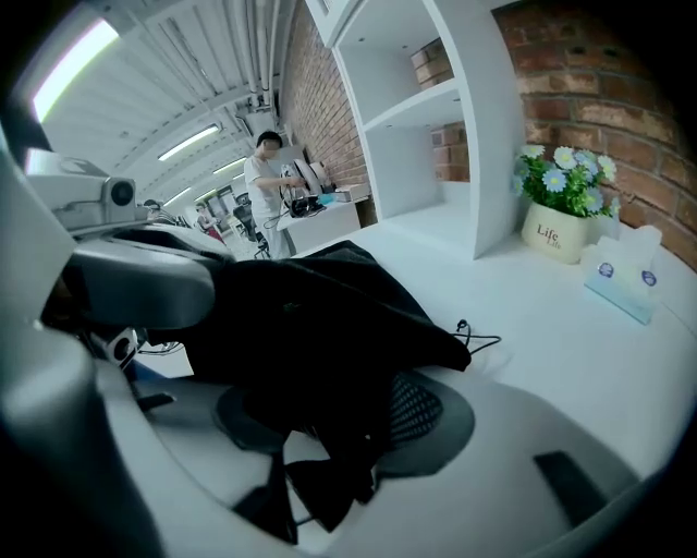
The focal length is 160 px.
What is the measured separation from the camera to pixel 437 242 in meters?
0.292

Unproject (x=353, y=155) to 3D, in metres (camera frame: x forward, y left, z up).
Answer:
(0.979, -0.041, 0.817)

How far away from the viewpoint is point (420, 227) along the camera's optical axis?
1.174 feet

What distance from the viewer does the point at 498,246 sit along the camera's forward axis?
0.227 meters

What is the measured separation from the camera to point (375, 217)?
1.059m

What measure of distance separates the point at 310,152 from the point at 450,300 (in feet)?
7.507

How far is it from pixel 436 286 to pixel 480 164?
0.174 m

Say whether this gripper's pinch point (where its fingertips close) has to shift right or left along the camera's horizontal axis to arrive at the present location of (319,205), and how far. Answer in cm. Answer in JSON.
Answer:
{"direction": "left", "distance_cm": 17.7}

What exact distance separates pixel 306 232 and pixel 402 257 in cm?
79.7

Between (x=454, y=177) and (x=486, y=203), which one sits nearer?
(x=486, y=203)

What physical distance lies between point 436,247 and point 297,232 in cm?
84.1

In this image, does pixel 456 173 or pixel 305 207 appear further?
pixel 305 207

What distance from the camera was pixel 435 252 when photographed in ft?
0.892

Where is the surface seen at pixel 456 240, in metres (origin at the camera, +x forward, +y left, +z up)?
(0.277, -0.209, 0.066)

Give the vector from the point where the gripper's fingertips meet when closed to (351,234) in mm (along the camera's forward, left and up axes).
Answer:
(333, -17, 162)

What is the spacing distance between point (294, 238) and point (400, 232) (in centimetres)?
75.2

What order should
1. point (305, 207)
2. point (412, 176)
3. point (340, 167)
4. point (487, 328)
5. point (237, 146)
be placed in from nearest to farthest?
point (487, 328), point (412, 176), point (305, 207), point (340, 167), point (237, 146)

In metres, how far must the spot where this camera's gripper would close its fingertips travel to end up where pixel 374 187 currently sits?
0.416

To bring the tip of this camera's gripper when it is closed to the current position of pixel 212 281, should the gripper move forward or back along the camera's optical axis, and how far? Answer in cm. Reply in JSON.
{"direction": "back", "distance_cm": 5.9}

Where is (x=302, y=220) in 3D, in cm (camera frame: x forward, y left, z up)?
(92.9, 26.8, 32.1)

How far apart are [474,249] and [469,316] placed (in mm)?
116

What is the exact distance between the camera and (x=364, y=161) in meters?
0.906

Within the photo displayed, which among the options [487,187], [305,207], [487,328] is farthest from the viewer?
[305,207]

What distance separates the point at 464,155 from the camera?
376 mm

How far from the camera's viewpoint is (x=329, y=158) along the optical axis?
135.7 cm

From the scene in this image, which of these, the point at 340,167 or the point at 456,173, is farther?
the point at 340,167

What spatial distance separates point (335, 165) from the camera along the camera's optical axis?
4.273 ft
